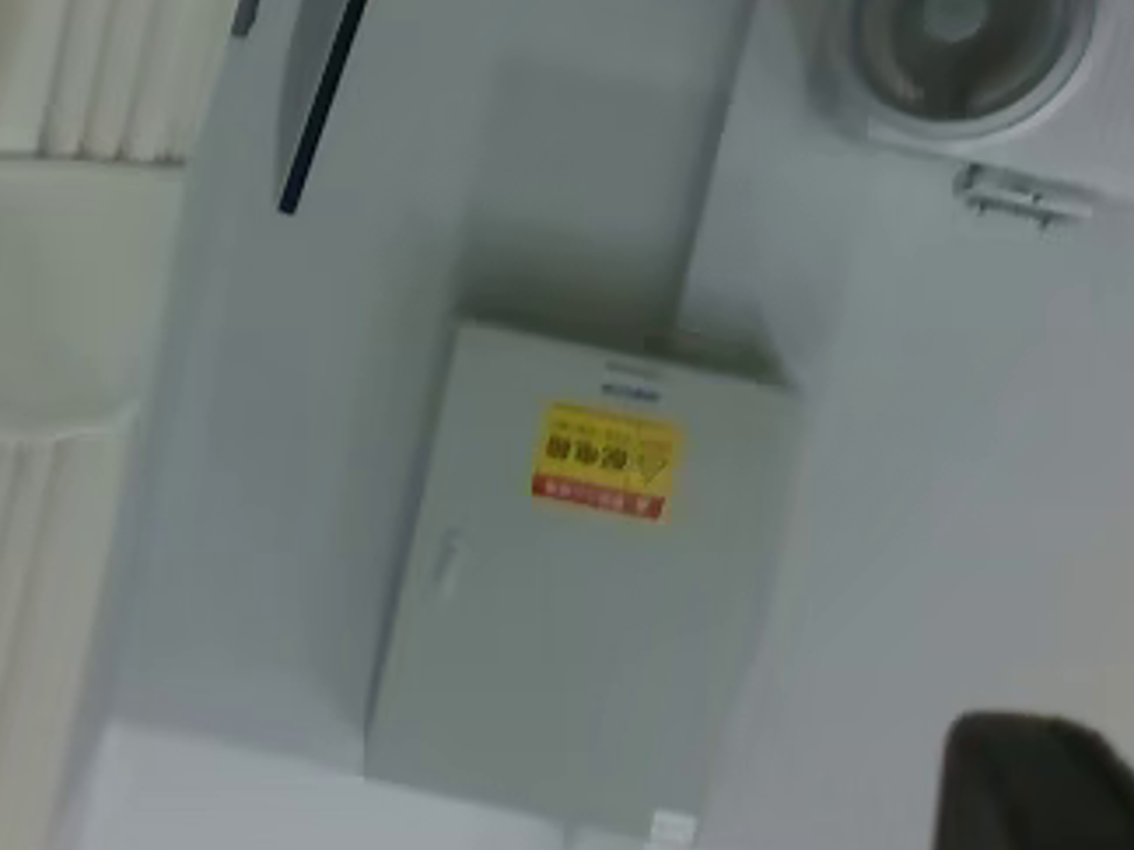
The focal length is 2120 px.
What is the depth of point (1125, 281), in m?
2.846
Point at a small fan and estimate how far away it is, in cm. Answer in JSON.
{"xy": [967, 1], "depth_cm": 249.7}
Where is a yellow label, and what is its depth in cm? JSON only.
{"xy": [600, 463], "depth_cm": 285.4}
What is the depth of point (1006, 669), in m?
2.910
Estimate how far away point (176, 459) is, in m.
2.948
